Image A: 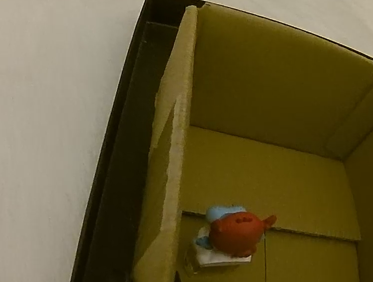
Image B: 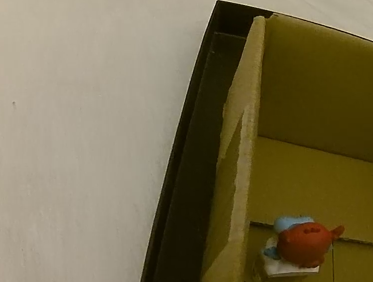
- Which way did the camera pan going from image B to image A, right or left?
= right
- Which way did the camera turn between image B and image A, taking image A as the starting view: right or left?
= left
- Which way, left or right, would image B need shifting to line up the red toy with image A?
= left
